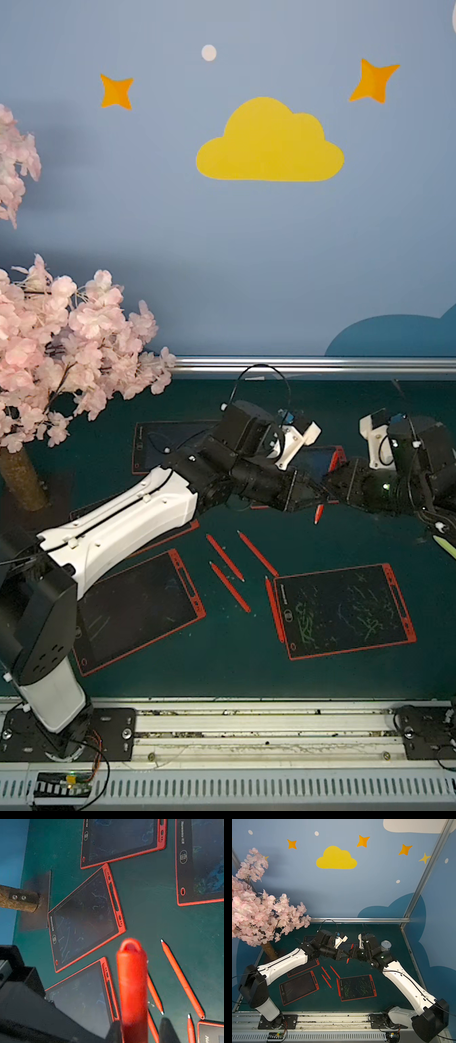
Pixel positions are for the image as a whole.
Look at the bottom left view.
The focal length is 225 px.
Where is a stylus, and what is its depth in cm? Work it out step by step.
Pixel: (132, 997)
Opposite edges: (120, 1009), (147, 1008)
Span in pixels = sqrt((147 - 120)^2 + (1009 - 1008)^2) = 27 px
Actual span ≈ 1.0 cm
Depth = focal length * actual span / span in pixels = 225 * 1.0 / 27 = 8.3 cm
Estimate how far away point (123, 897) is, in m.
0.43
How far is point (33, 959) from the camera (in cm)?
58.3
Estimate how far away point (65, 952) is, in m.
0.51
